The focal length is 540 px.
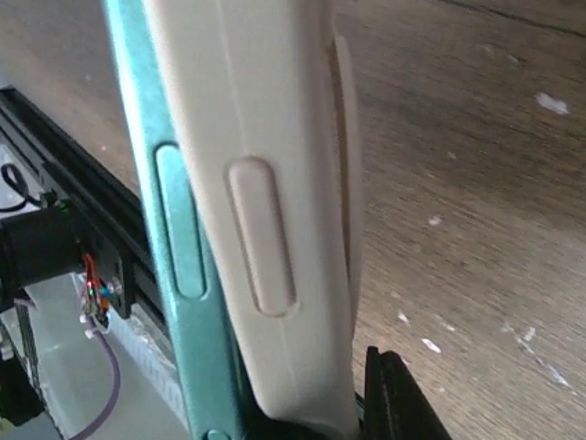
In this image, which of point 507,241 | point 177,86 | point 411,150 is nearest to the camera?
point 177,86

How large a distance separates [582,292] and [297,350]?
0.421 feet

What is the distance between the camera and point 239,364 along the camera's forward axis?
0.202 feet

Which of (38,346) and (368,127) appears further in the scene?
(38,346)

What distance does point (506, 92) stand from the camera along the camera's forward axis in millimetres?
154

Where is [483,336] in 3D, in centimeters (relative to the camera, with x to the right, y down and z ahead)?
(6.7, 4.1, 18.6)

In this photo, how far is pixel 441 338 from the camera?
202mm

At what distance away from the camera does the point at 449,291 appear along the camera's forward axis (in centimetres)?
19.2

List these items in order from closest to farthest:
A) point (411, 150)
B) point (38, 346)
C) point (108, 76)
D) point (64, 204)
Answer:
point (411, 150), point (108, 76), point (64, 204), point (38, 346)

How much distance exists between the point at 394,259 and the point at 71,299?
0.519 metres

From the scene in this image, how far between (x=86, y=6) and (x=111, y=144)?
100mm

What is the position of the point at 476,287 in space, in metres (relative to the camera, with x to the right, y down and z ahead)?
(0.063, 0.023, 0.183)

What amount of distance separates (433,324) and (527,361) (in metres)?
0.039

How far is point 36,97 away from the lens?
540 millimetres

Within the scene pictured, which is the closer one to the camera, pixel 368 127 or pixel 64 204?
pixel 368 127

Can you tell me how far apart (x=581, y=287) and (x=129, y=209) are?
35.0 centimetres

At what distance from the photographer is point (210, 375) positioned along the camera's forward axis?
6.3 cm

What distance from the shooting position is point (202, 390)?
65 millimetres

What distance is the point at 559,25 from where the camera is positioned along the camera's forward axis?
0.137 metres

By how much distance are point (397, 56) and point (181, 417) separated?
0.356m

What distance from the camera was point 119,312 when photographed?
1.565 ft

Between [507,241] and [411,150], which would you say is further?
[411,150]

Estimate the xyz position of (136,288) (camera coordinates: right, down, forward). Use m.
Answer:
(-0.126, 0.055, 0.452)
